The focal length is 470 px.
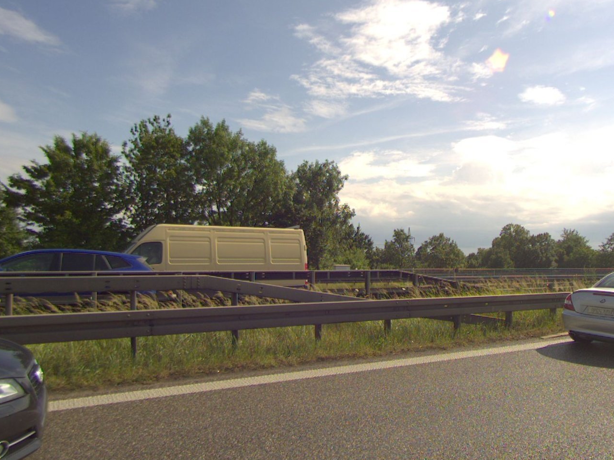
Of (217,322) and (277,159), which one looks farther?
(277,159)

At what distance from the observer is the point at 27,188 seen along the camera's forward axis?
2696 centimetres

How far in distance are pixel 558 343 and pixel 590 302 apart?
82cm

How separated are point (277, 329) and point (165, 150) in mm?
24731

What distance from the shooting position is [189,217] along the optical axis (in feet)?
98.0

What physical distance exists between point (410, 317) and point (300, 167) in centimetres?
2786

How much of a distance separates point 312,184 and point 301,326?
26910 mm

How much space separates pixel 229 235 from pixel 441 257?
208 feet

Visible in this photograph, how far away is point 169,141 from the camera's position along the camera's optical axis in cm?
2902

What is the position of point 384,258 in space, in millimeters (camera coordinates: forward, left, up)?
(77387, -12870, -4500)

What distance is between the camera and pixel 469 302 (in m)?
8.42

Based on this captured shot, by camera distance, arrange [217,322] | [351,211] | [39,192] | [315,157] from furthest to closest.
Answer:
[315,157]
[351,211]
[39,192]
[217,322]

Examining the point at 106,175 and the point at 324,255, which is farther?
the point at 106,175

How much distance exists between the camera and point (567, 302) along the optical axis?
23.9ft

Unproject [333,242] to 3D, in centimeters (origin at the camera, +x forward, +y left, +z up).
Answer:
(1682, -96, -45)

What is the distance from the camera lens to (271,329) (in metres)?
7.73

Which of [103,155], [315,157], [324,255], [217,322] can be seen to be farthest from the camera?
[315,157]

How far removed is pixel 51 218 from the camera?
94.8 ft

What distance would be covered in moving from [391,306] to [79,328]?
14.6ft

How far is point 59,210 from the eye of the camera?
2966cm

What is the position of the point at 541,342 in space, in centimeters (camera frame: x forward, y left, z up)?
(748, -386, -178)

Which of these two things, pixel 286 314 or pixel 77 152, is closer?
pixel 286 314

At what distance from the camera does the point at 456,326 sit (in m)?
8.00
